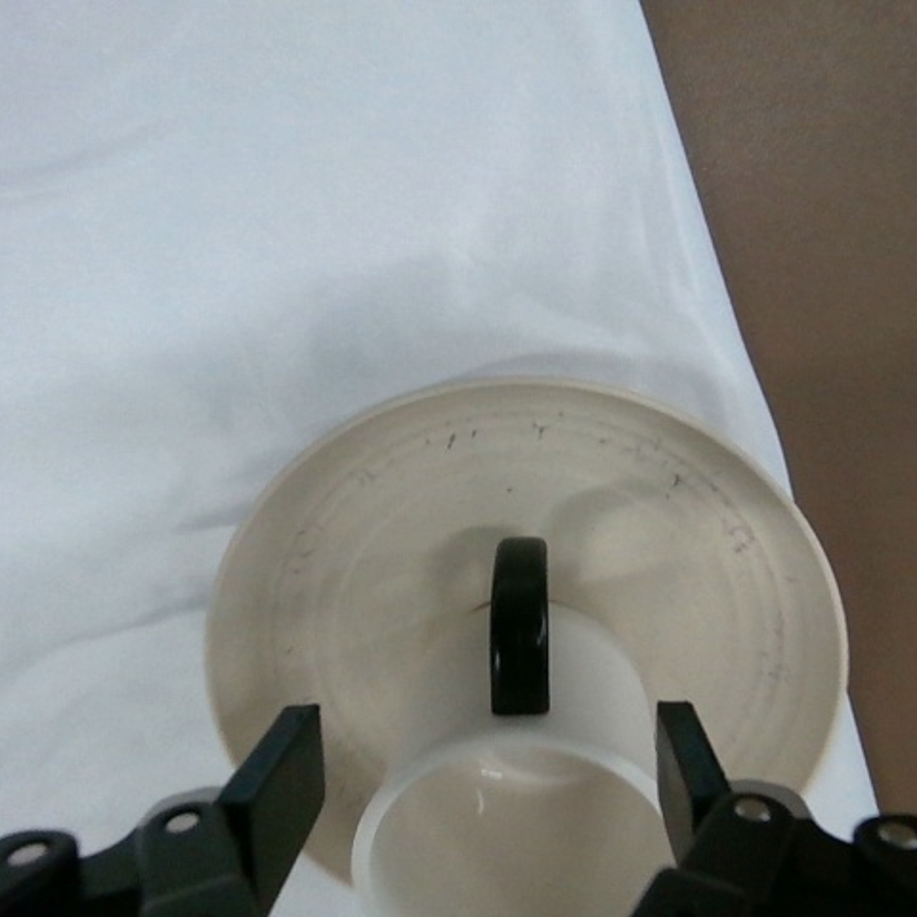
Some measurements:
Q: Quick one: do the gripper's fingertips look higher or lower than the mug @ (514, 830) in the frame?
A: higher
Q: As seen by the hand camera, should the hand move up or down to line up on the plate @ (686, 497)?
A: up
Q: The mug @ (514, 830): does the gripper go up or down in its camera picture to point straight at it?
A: down
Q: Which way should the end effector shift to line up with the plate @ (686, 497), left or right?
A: right
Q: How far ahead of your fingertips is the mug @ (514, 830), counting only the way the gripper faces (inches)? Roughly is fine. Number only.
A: 4
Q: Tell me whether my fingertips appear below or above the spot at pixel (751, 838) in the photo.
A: above
